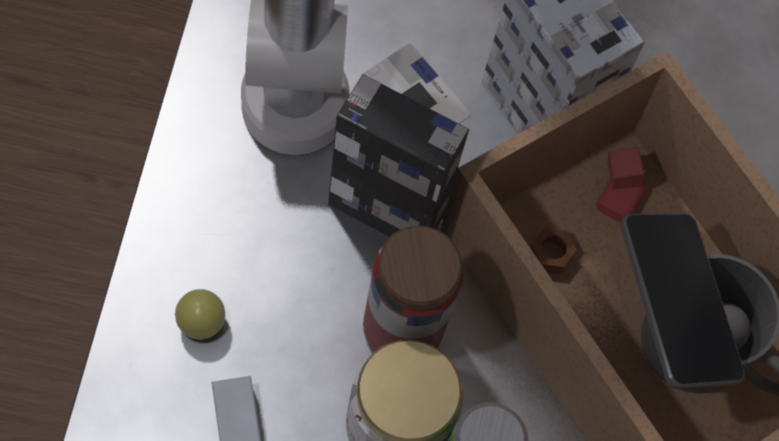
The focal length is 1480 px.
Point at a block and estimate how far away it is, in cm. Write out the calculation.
Location: (626, 168)
Edge pixels: (622, 149), (628, 187)
Size in the image = √((628 − 622)² + (187 − 149)²) = 38 px
Physical size ≈ 3.2 cm
Distance = focal length × physical size ÷ size in the image = 1480 × 3.2 ÷ 38 = 124.6 cm
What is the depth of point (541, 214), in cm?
123.7
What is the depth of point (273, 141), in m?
1.22
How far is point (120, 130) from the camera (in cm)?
223.3
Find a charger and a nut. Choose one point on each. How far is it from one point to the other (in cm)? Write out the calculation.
Charger: pixel (619, 200), depth ≈ 122.6 cm
Nut: pixel (557, 239), depth ≈ 121.9 cm
Difference in the image plane ≈ 6.2 cm
Depth difference = 122.6 − 121.9 = 0.7 cm
Total distance = √(difference in the image plane² + depth difference²) = √(6.2² + 0.7²) = 6.2 cm
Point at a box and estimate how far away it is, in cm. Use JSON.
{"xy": [556, 55], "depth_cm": 111.8}
